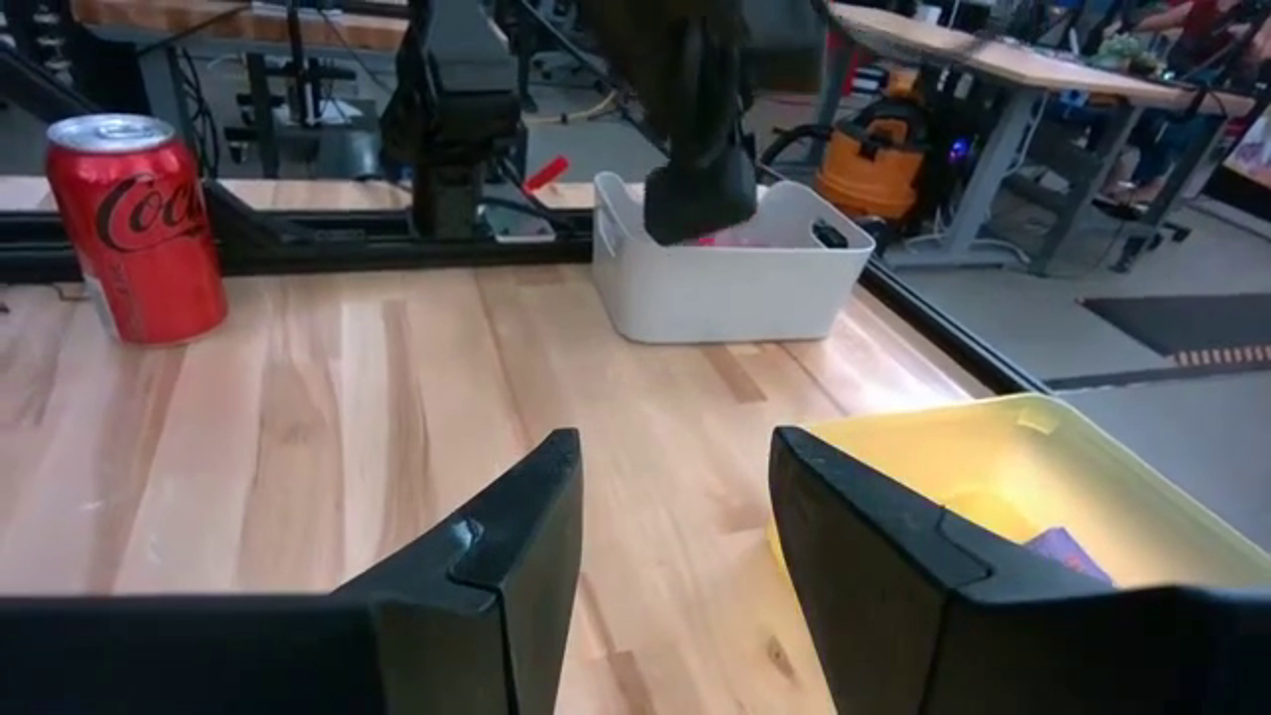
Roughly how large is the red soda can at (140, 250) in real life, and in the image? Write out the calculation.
Physical size ≈ 12.8 cm
Opposite edges: (108, 113), (162, 343)
Size in pixels = sqrt((162 - 108)^2 + (343 - 113)^2) = 236 px
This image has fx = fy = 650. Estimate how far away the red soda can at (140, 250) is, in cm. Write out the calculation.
Depth = focal length * physical size / size in pixels = 650 * 12.8 / 236 = 35.3 cm
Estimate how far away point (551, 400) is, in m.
0.40
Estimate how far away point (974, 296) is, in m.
2.62
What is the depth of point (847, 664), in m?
0.08
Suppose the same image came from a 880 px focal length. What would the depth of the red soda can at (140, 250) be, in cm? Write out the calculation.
Depth = focal length * physical size / size in pixels = 880 * 12.8 / 236 = 47.7 cm
